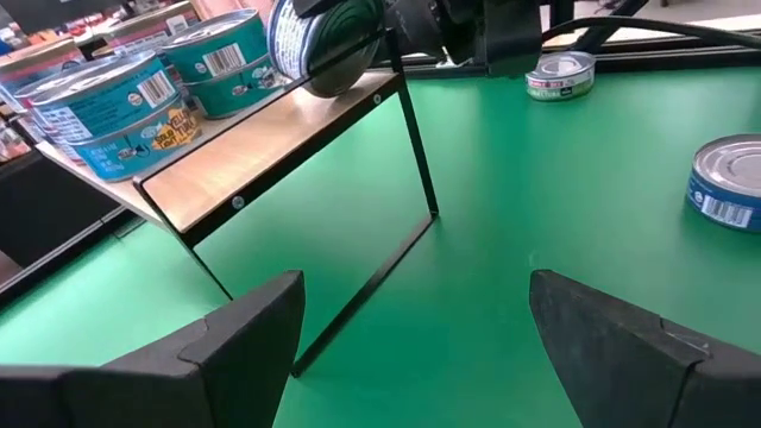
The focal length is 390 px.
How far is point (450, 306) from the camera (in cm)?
29.8
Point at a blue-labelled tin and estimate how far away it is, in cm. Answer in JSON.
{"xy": [725, 178], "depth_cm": 27.4}
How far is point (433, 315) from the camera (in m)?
0.29
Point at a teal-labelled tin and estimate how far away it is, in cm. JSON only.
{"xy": [127, 150], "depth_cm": 27.5}
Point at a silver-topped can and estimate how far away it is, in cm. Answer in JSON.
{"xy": [561, 79], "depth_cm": 47.4}
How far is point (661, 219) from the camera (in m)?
0.31
